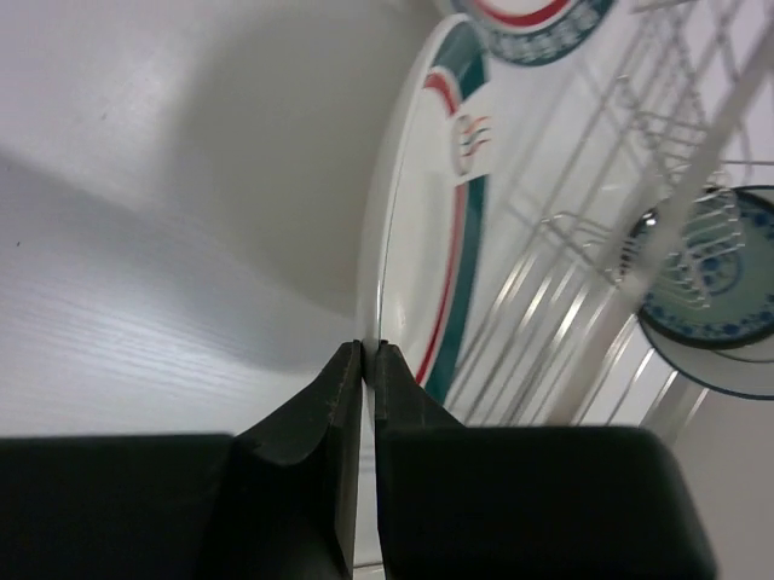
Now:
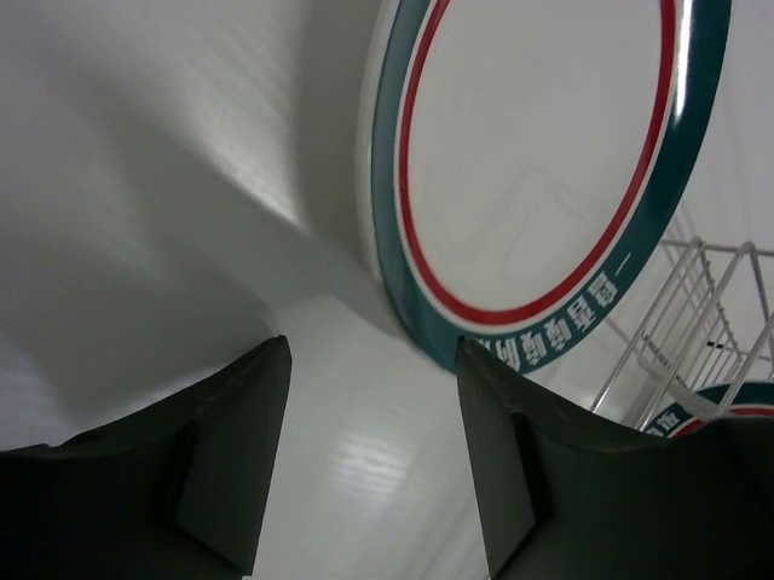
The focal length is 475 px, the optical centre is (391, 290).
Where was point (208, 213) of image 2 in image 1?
out of view
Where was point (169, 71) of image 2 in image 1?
out of view
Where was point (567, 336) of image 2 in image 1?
[557, 52]
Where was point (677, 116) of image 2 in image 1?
out of view
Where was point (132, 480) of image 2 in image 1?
on the gripper
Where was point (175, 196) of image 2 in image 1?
out of view
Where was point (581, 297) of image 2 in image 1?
[567, 21]
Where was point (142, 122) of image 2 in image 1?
out of view
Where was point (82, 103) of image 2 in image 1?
out of view
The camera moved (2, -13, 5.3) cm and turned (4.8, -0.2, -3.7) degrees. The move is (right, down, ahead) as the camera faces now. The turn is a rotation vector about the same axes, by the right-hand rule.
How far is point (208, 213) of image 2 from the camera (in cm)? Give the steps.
Match in image 1: out of view, so can't triangulate
Estimated depth ≈ 12.0 cm
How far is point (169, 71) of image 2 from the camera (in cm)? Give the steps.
Match in image 1: out of view, so can't triangulate
Estimated depth ≈ 10.4 cm
